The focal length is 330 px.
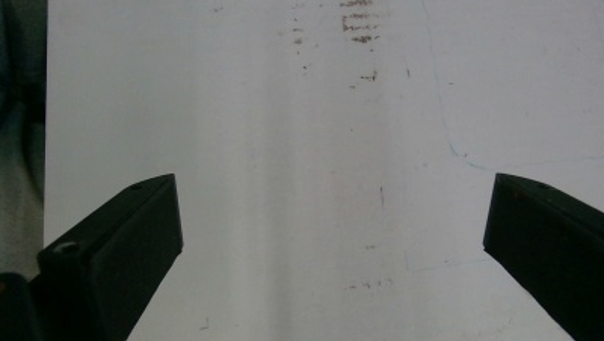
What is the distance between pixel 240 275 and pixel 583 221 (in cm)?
20.4

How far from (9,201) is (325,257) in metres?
0.30

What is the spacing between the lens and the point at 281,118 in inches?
9.95

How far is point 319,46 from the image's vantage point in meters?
0.27

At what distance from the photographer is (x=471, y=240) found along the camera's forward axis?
26.1 centimetres

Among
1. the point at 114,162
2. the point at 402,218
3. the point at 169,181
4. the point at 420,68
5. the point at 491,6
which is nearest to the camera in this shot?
the point at 169,181

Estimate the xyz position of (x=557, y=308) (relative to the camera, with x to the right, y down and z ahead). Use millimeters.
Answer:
(57, 31, 73)

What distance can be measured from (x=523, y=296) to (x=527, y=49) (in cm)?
21.7

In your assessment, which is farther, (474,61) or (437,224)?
(474,61)

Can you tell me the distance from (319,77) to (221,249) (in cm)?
15.1

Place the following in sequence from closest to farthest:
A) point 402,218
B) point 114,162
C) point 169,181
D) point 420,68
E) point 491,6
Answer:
point 169,181 → point 114,162 → point 402,218 → point 420,68 → point 491,6

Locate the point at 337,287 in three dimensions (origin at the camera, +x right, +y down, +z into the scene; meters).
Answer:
(0.026, 0.085, 0.240)

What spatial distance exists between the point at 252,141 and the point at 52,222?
145mm

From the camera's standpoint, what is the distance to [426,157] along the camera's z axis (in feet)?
0.87

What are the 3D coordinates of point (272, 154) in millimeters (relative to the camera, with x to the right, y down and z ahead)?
(-22, -12, 248)

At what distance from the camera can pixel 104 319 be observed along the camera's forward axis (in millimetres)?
61

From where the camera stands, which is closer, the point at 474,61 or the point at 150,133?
the point at 150,133

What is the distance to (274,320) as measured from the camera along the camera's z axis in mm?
230

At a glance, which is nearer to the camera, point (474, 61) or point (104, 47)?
point (104, 47)

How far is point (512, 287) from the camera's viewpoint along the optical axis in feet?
0.85

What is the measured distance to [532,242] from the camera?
0.08m

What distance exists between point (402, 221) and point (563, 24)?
0.25 m

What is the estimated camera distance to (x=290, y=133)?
25.2 centimetres
